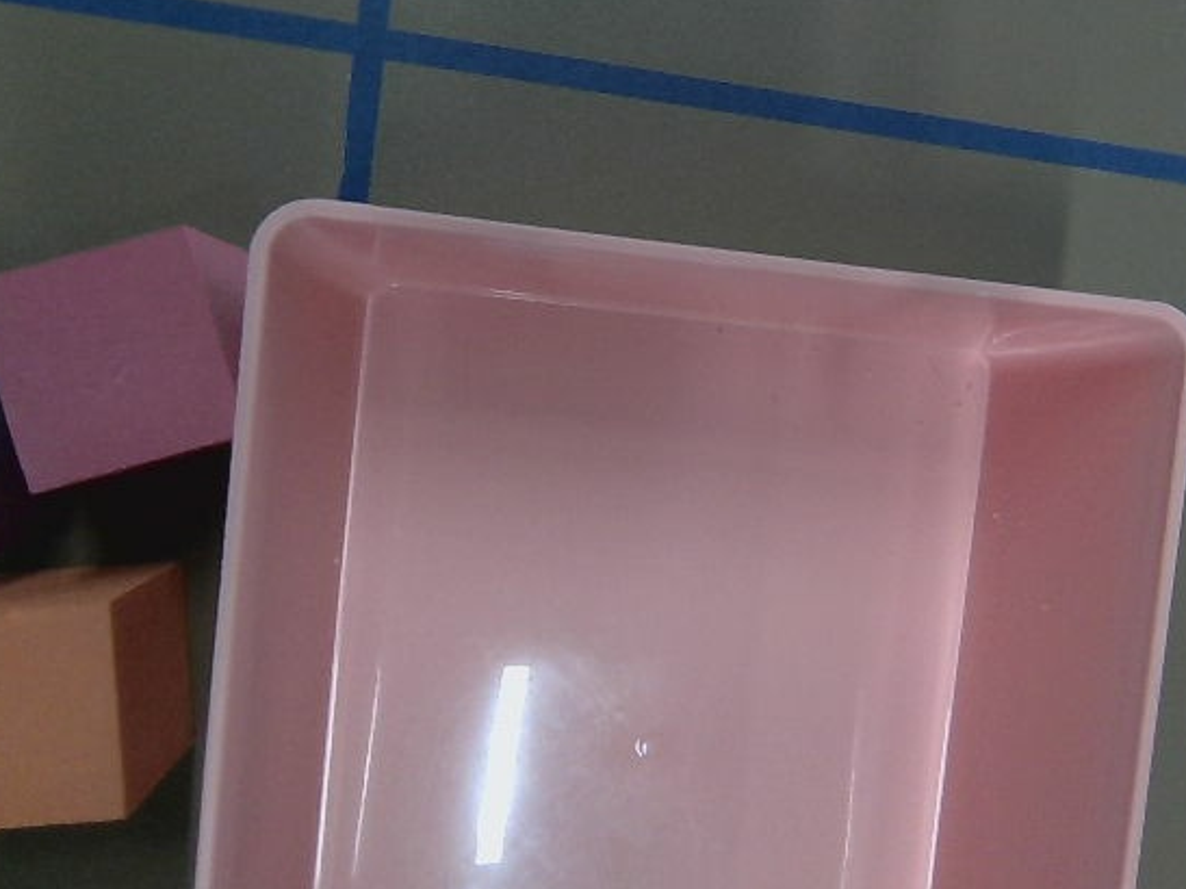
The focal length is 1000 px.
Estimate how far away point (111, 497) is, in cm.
33.3
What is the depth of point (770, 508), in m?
0.360
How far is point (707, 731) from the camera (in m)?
0.361
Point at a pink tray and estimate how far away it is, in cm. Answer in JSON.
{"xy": [686, 593], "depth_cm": 35.8}
